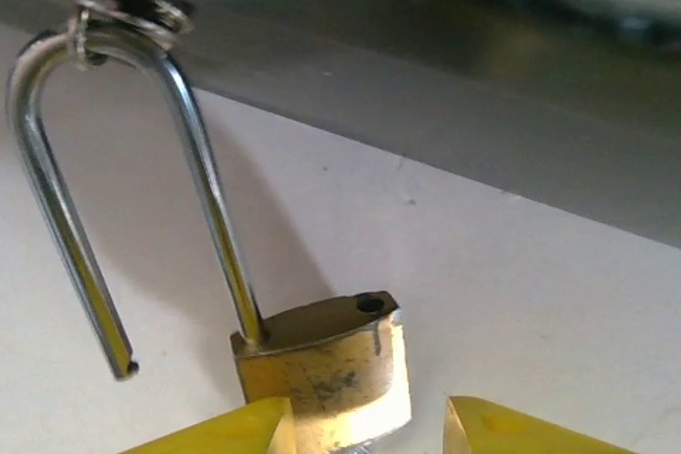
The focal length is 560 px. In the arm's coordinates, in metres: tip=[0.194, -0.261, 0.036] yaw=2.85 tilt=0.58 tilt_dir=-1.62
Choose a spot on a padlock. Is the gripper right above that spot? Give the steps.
Padlock: at (331, 355)
Spot straight below the gripper: (373, 417)
Gap right in the image ~ -0.007 m
Gap up in the image ~ 0.012 m
Image right, in the arm's axes = (cos(yaw), sin(yaw)) = (cos(2.85), sin(2.85)) = (-0.958, 0.287)
Image up, in the arm's axes = (-sin(yaw), cos(yaw)) = (-0.287, -0.958)
Move = gap right * image right + gap up * image up = -0.007 * (-0.958, 0.287) + 0.012 * (-0.287, -0.958) = (0.003, -0.014) m
Goal = tip + move = (0.194, -0.261) + (0.003, -0.014) = (0.197, -0.275) m
Length of the move = sqrt(0.003**2 + (-0.014)**2) = 0.014 m
Lined up (within 0.02 m)? 0.014 < 0.02, so yes
